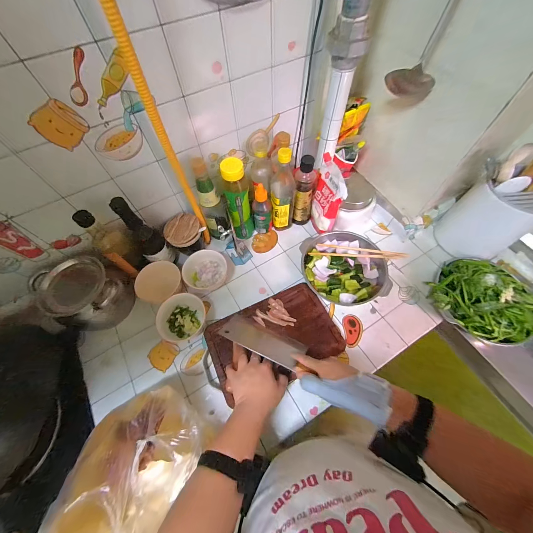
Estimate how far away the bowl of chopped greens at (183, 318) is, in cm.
57.5
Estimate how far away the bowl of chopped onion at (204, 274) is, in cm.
63.1
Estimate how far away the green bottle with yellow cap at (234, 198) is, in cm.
62.4
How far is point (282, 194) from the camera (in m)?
0.59
